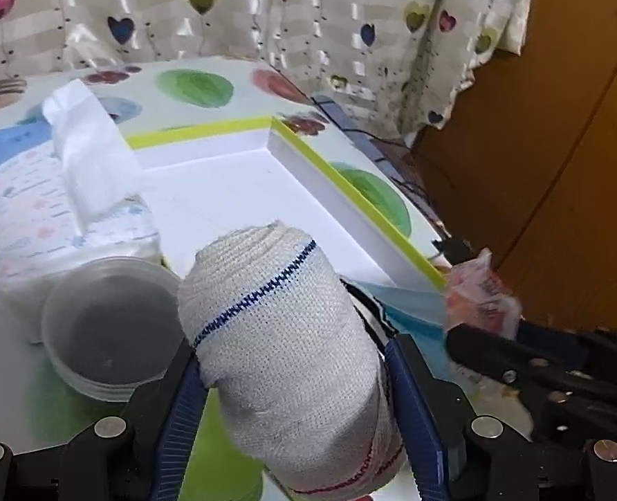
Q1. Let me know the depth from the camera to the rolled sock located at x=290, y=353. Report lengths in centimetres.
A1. 9.4 centimetres

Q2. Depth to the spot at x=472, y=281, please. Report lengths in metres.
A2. 0.192 metres

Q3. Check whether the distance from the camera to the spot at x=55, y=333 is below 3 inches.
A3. no

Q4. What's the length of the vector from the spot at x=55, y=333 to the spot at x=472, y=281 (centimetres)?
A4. 18.6 centimetres

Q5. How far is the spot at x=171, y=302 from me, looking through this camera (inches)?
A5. 7.0 inches

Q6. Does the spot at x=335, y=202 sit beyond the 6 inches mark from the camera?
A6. yes

